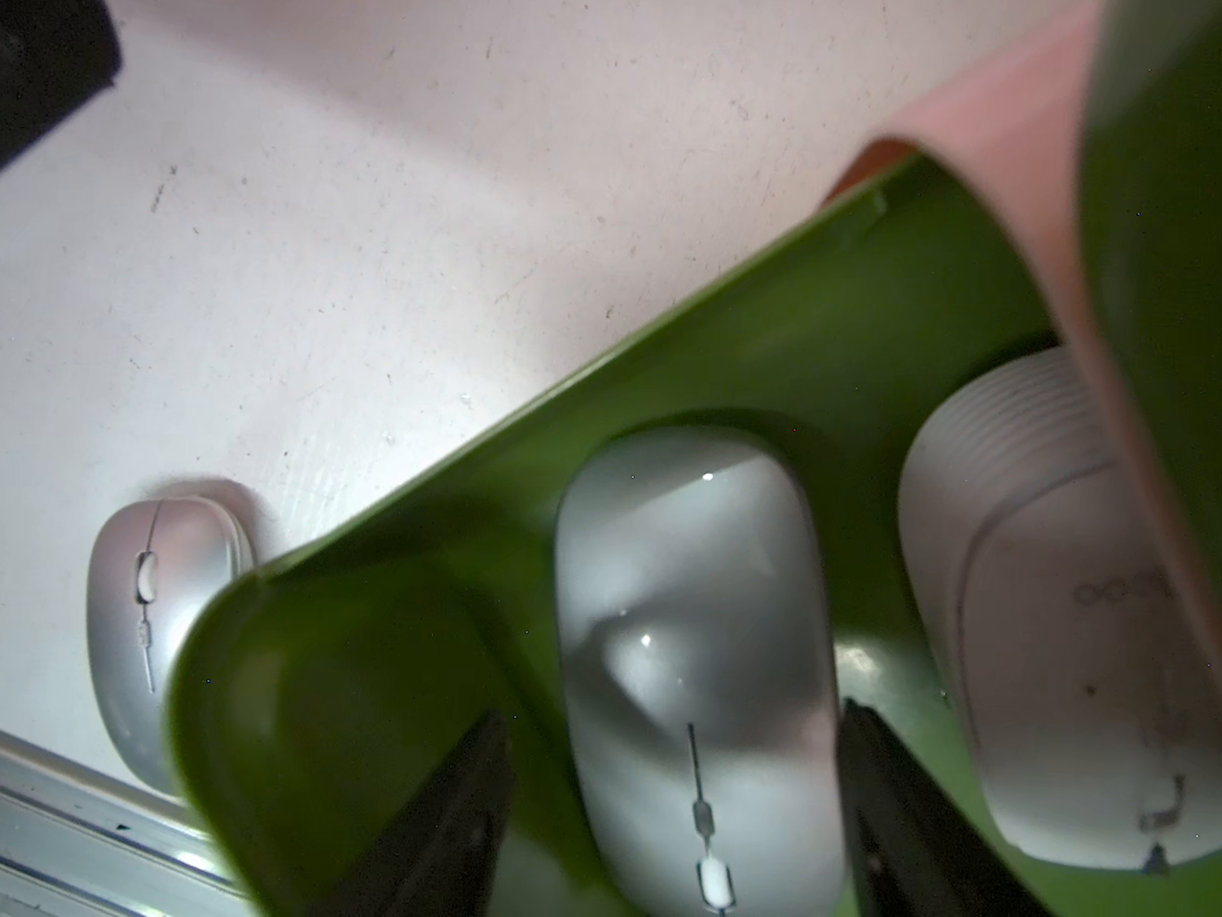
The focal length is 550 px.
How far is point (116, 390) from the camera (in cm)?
20.1
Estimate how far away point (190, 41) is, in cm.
18.8
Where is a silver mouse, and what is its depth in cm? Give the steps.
Location: (173, 548)
Endpoints: (112, 740), (191, 496)
Size in pixels = √((191 - 112)² + (740 - 496)²) = 256 px
True size ≈ 8.9 cm
Depth = focal length · true size / size in pixels = 550 · 8.9 / 256 = 19.1 cm
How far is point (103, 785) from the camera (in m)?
0.225
